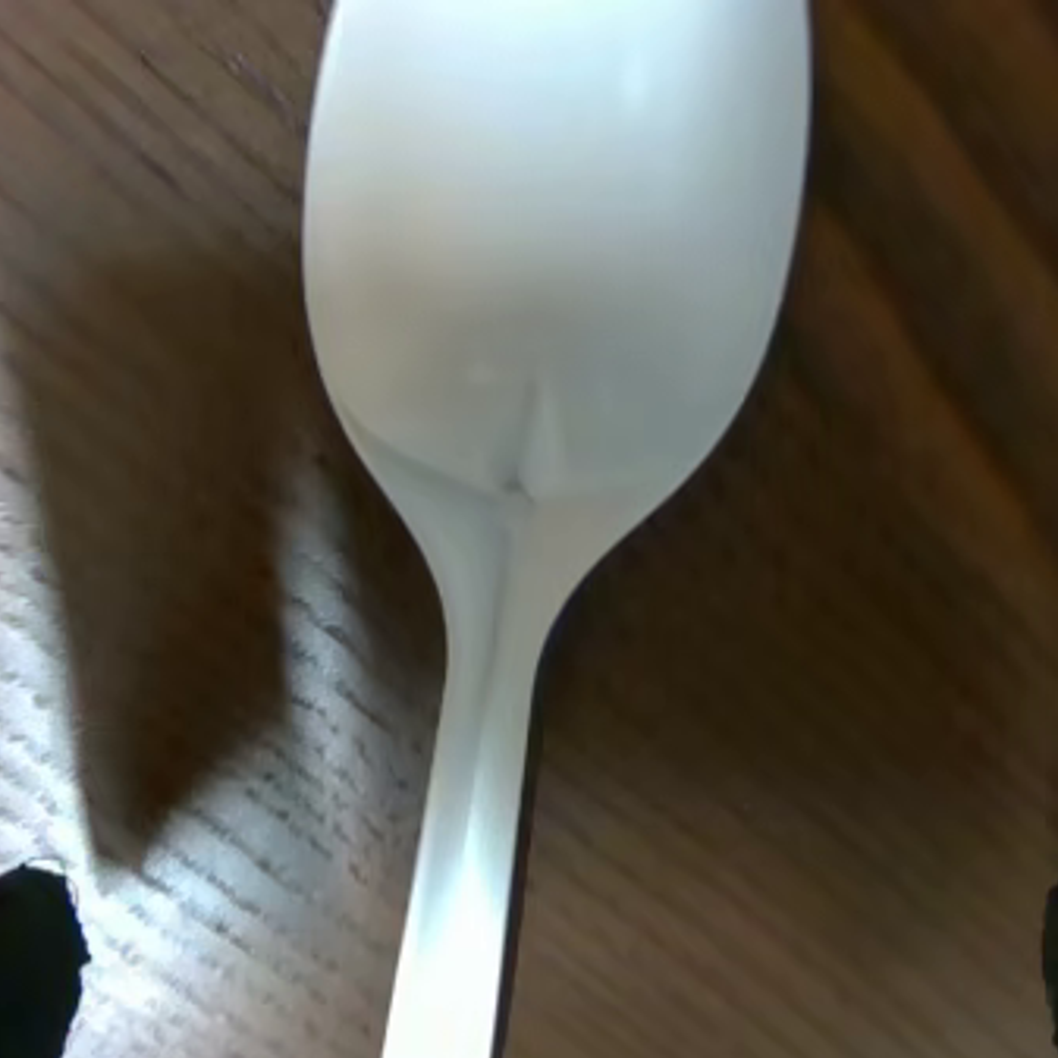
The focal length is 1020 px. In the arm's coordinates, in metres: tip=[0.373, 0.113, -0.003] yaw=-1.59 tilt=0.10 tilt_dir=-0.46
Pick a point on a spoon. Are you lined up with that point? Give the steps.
Spoon: pixel (560, 142)
Spot straight below the gripper: (538, 864)
Gap right in the picture: about 0.002 m
Gap up in the picture: about 0.068 m
Picture right, in the arm's axes = (cos(yaw), sin(yaw)) = (cos(-1.59), sin(-1.59)) = (-0.019, -1.000)
Picture up, in the arm's axes = (-sin(yaw), cos(yaw)) = (1.000, -0.019)
Move = gap right * picture right + gap up * picture up = 0.002 * (-0.019, -1.000) + 0.068 * (1.000, -0.019) = (0.068, -0.003) m
New position = tip + move = (0.373, 0.113) + (0.068, -0.003) = (0.441, 0.110) m
Distance to move = sqrt(0.068^2 + (-0.003)^2) = 0.068 m
Lined up (within 0.02 m)? 0.068 >= 0.02, so no
